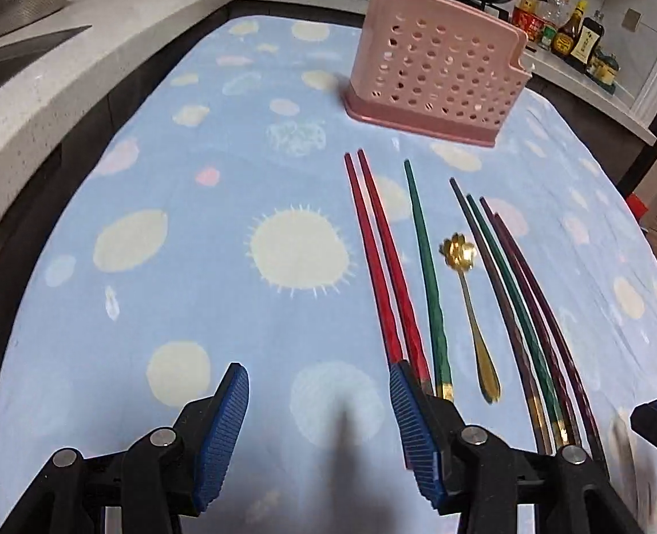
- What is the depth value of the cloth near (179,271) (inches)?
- approximately 7.4 in
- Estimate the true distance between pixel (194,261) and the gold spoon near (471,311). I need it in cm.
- approximately 17.6 cm
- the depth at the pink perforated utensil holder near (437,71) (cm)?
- approximately 28.9 cm
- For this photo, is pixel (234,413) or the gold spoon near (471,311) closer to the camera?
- pixel (234,413)
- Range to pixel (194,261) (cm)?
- approximately 19.4 cm
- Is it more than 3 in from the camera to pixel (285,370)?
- yes
